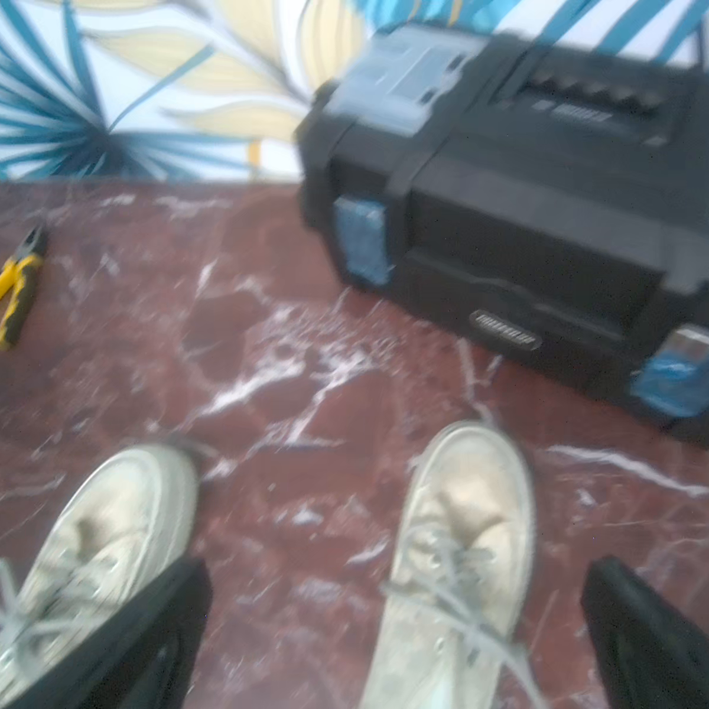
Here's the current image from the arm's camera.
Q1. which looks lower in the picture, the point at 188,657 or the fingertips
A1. The point at 188,657 is lower in the picture.

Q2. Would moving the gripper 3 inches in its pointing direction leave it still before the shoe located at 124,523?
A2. yes

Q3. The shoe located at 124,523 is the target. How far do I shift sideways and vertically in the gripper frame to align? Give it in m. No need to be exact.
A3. Shift 0.21 metres left and 0.17 metres down.

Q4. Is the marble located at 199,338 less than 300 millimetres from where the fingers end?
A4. no

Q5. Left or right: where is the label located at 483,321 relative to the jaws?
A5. It's right for the label located at 483,321.

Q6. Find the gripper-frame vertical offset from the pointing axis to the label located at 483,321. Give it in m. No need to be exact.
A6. It's 0.05 metres down in the gripper's frame.

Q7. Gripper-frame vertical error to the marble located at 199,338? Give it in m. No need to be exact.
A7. Go 0.10 metres down.

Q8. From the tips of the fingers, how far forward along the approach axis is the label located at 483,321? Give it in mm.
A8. Close to 263 millimetres.

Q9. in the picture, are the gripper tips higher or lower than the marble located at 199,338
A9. The gripper tips are lower in the picture.

